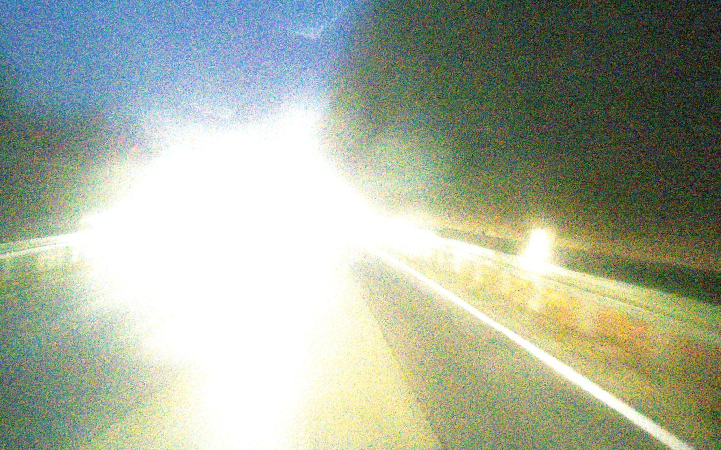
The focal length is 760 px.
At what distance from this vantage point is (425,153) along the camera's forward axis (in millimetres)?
46370

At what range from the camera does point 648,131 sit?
16231mm

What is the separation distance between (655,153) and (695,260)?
237 inches

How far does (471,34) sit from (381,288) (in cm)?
1496

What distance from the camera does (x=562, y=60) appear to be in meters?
21.6

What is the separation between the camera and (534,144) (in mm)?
23677

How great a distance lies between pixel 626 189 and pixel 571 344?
6101 millimetres

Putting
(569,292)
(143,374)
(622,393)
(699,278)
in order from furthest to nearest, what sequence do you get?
(569,292) > (699,278) > (143,374) > (622,393)

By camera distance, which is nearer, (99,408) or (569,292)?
(99,408)

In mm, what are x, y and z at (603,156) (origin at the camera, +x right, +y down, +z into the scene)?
(5679, -1528, 17907)

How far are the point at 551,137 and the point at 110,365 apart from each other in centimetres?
1666

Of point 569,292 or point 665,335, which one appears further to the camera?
point 569,292

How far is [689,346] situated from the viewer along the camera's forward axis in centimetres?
748

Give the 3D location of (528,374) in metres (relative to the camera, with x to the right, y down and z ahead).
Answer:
(1.51, 1.28, 6.91)

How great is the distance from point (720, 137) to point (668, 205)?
7.06 ft

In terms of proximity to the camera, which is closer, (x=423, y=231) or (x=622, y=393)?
(x=622, y=393)

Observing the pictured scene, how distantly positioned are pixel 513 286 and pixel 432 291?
1.46m

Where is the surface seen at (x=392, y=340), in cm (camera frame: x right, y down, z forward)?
(35, 123, 859)

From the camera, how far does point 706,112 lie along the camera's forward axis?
13.9m

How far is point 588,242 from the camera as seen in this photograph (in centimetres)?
1305

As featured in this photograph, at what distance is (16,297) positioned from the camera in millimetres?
12418

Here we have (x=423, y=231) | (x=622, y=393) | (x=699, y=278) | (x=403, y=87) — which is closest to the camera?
(x=622, y=393)

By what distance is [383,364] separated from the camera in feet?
24.0
